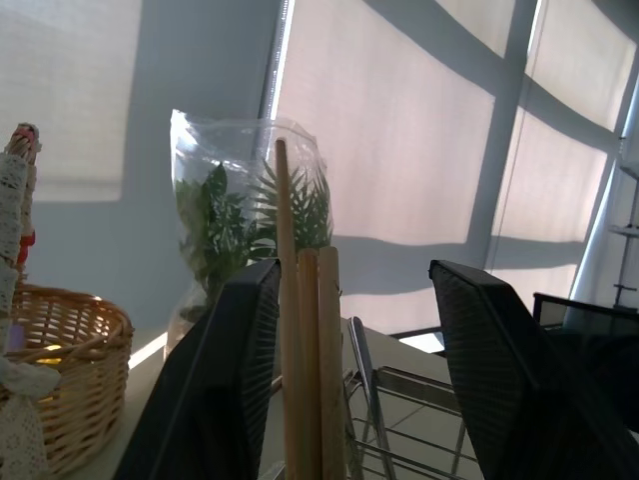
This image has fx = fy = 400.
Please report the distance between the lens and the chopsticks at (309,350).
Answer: 0.122 metres
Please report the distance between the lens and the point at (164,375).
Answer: 0.066 metres
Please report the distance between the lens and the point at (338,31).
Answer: 0.952 metres
